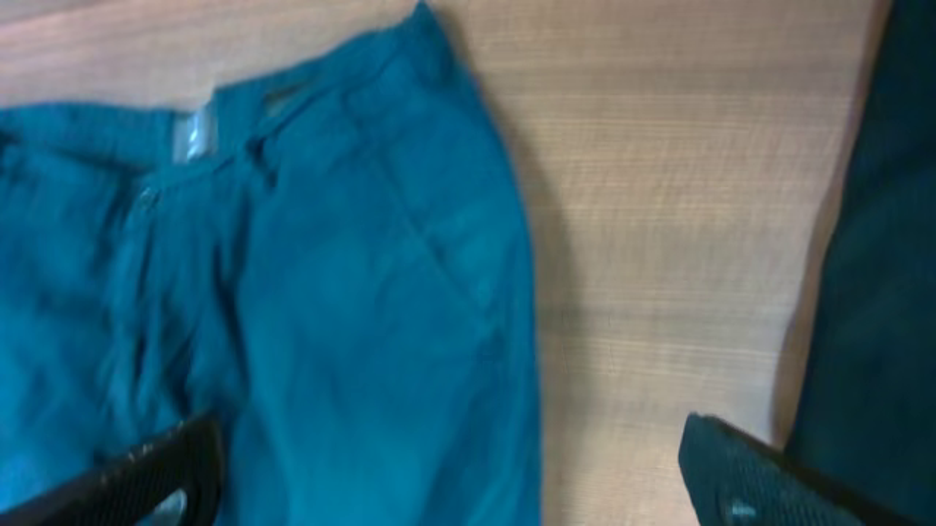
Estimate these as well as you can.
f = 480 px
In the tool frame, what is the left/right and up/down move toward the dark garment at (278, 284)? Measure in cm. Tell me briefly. Go 11.3 centimeters to the left and 6.0 centimeters down.
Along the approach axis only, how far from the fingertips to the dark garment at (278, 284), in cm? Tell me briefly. 18.2 centimeters in the pointing direction.
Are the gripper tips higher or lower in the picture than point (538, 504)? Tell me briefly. In the picture, the gripper tips appear higher than point (538, 504).
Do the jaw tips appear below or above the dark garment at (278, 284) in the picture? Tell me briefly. The jaw tips appear below the dark garment at (278, 284) in the picture.
